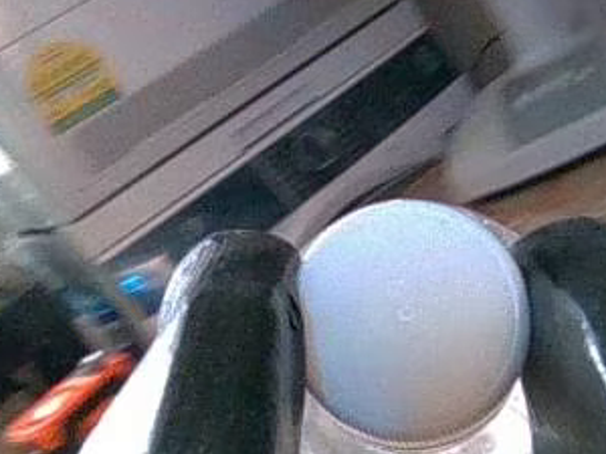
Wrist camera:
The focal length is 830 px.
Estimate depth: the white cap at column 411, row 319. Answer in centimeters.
I'd say 9.2 centimeters.
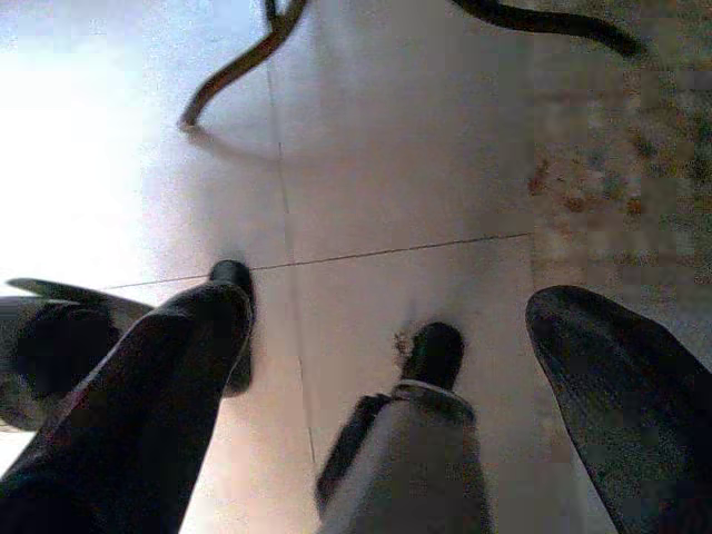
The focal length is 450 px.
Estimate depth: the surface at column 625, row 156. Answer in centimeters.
I'd say 60.3 centimeters.
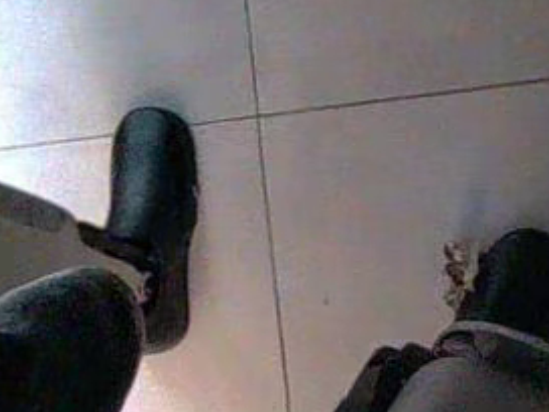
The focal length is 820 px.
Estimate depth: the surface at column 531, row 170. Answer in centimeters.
I'd say 58.2 centimeters.
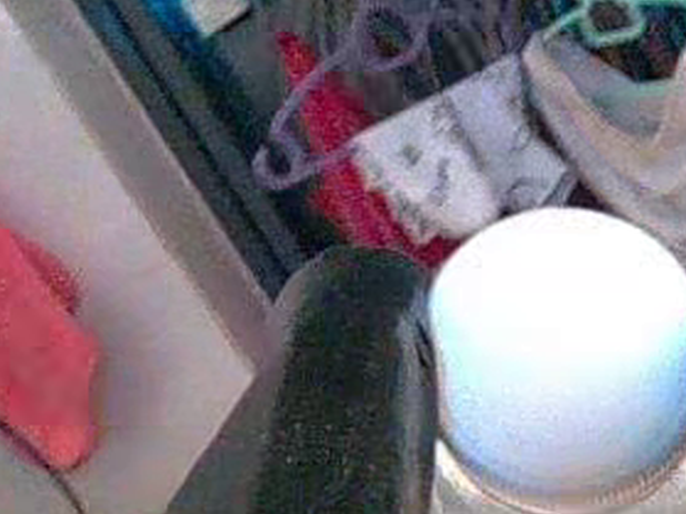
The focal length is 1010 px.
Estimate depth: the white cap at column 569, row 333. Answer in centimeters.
I'd say 8.6 centimeters.
